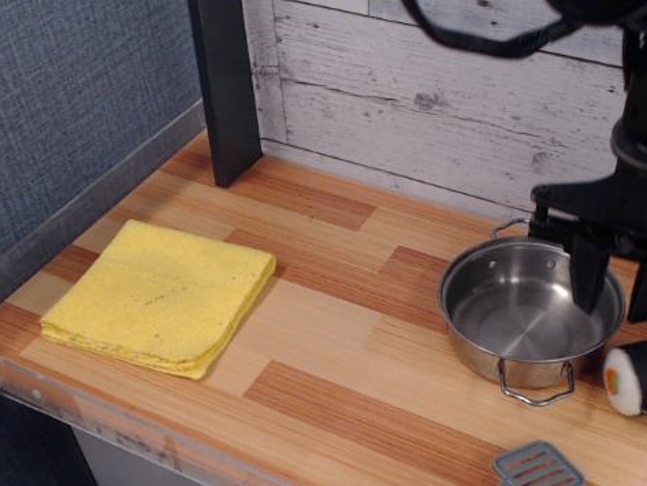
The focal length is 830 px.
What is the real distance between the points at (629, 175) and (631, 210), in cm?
2.0
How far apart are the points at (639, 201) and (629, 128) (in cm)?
3.7
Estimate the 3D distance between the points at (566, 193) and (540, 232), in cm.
2.6
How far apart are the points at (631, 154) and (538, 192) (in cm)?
6.1
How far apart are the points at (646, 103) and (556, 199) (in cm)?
7.4
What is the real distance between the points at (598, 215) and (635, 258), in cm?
3.4
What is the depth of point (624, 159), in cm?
35.8
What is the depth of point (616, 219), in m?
0.392
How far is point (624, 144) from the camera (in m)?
0.361
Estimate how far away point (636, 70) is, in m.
0.337
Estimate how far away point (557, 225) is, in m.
0.420
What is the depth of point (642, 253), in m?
0.410
